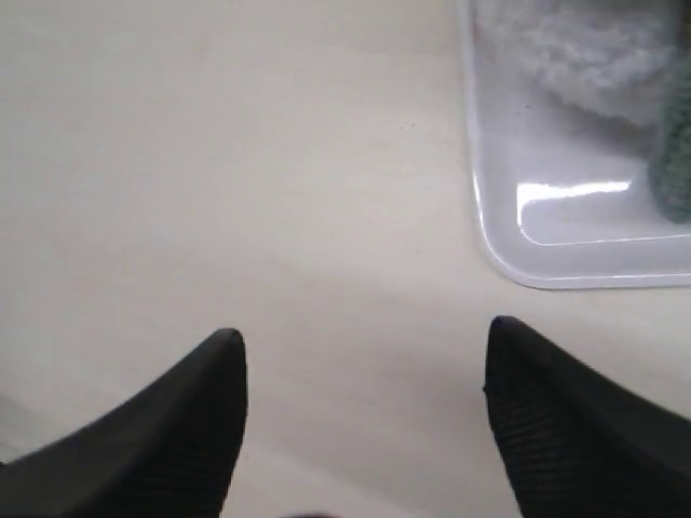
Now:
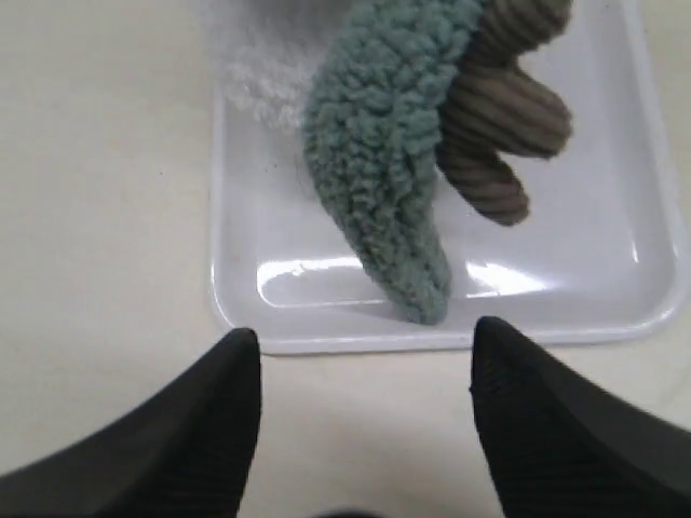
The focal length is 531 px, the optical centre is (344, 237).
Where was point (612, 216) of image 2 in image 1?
out of view
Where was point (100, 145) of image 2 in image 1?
[357, 103]
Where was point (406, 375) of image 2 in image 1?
[688, 308]
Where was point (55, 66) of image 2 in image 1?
[305, 31]
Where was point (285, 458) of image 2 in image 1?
hidden
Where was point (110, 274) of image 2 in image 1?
[382, 220]
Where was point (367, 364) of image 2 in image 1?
[644, 297]
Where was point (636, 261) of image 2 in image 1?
out of view
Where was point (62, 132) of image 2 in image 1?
[321, 94]
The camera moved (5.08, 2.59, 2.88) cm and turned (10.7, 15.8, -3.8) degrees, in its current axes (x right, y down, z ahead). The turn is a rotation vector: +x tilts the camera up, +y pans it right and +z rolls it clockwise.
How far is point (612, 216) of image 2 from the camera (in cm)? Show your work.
Match in image 1: out of view, so can't triangulate
Depth ~ 23.0 cm
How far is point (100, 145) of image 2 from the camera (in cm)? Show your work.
Match in image 1: (357, 103)
Lens distortion: small
Corrected for the turn = (357, 103) rotated by (-10.7, -15.8, 3.8) degrees = (215, 199)
Disparity in x = 215 - 100 = 115 px
Pixels from centre = 215 - 344 = -129 px
Depth = (focal length * move right - pixels from centre * move ahead) / disparity = (531 * 5.08 - (-129) * 2.88) / 115 = (2697.48 - (-371.52)) / 115 = 3069 / 115 = 26.7 cm
